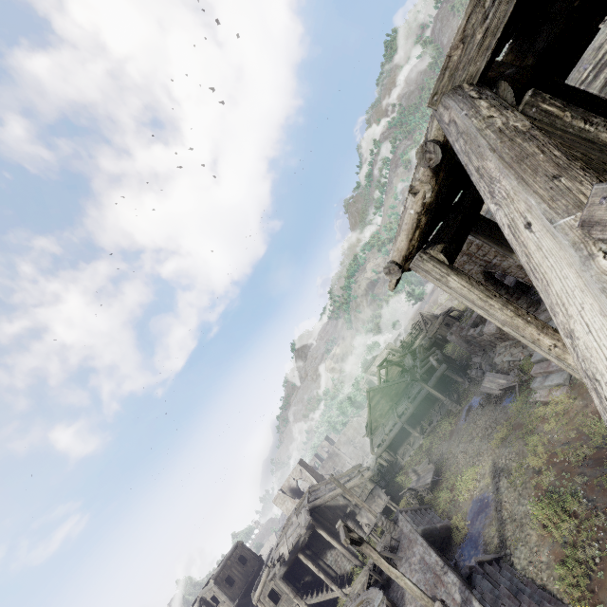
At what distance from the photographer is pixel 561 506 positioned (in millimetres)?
11133

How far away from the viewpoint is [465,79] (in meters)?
3.19

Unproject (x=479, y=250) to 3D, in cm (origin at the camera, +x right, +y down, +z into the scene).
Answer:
(1025, -307, 1769)

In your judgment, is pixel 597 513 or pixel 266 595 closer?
pixel 597 513

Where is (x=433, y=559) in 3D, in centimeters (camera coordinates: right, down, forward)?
(563, 1104, 1311)

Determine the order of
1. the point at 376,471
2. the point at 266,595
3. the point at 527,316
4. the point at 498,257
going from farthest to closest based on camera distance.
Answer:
the point at 376,471 > the point at 266,595 > the point at 498,257 > the point at 527,316

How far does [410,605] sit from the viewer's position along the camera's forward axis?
1280 centimetres

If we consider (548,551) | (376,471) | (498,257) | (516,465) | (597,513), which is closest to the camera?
(597,513)

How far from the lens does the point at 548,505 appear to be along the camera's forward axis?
11109mm

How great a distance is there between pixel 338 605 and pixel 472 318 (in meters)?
25.7

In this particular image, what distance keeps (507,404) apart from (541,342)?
60.0 ft

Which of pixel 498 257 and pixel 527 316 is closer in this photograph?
pixel 527 316

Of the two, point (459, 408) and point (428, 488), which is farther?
point (459, 408)

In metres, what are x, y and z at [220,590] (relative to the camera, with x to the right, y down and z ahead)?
(-7.81, 27.02, 28.58)

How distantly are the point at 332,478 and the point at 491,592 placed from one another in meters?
10.4

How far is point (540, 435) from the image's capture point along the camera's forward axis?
576 inches

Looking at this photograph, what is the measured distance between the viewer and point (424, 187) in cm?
418

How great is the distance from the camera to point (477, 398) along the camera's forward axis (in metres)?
23.6

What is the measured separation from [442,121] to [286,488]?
56326 mm

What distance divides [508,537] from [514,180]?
16453mm

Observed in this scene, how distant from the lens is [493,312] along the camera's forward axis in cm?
455

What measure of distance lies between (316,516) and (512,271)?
976 inches

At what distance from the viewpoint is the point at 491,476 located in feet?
52.2
